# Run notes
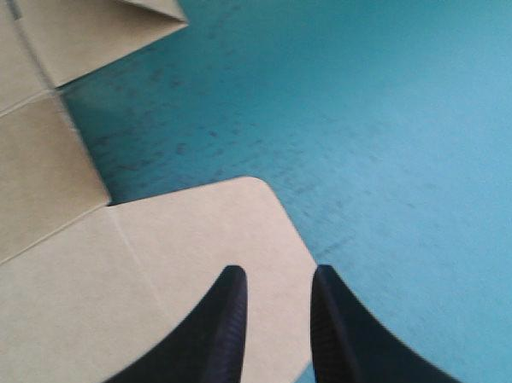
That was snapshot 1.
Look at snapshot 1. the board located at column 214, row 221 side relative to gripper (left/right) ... left
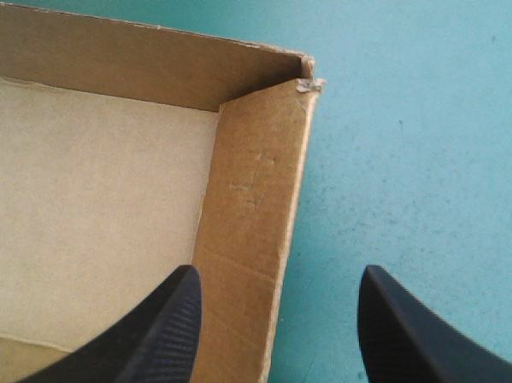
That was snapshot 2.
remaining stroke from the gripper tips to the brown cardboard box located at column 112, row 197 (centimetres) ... 15.4
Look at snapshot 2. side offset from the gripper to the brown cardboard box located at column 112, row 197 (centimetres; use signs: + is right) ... -10.7
